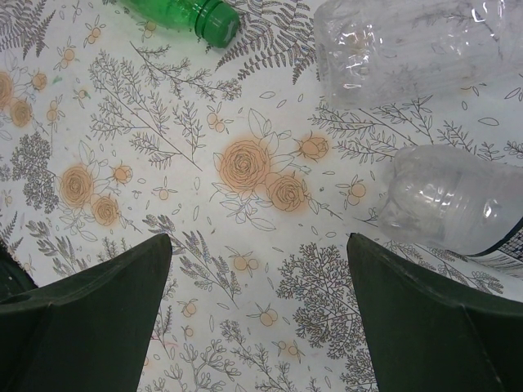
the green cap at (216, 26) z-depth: 9.1 in
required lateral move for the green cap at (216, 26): Left
